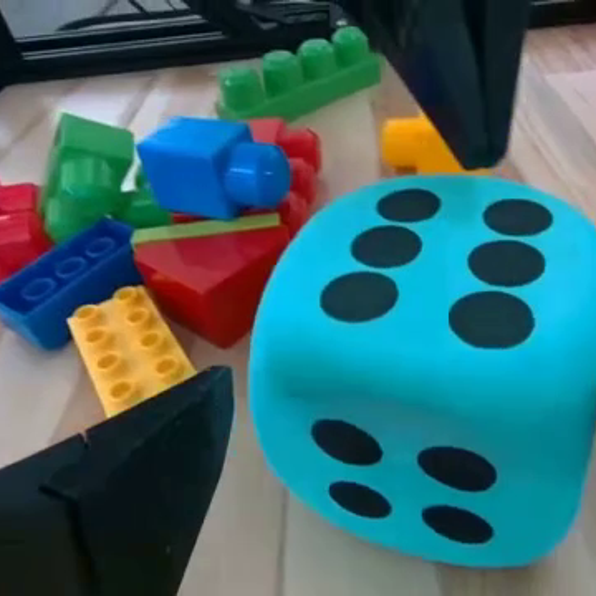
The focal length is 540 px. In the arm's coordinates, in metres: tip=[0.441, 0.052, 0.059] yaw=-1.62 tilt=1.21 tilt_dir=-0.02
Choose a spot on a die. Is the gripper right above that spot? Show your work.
Die: at (429, 358)
Going straight down, the gripper lands at: (422, 391)
Offset right in the image ≈ 0.002 m
Offset up in the image ≈ 0.000 m
Image right, in the arm's axes = (cos(yaw), sin(yaw)) = (cos(-1.62), sin(-1.62)) = (-0.049, -0.999)
Image up, in the arm's axes = (-sin(yaw), cos(yaw)) = (0.999, -0.049)
Move = offset right · image right + offset up · image up = 0.002 · (-0.049, -0.999) + 0.000 · (0.999, -0.049) = (0.000, -0.002) m
New position = tip + move = (0.441, 0.052) + (0.000, -0.002) = (0.441, 0.050) m
Length of the move = √(0.000² + (-0.002)²) = 0.002 m
Lined up (within 0.02 m)? 0.002 < 0.02, so yes
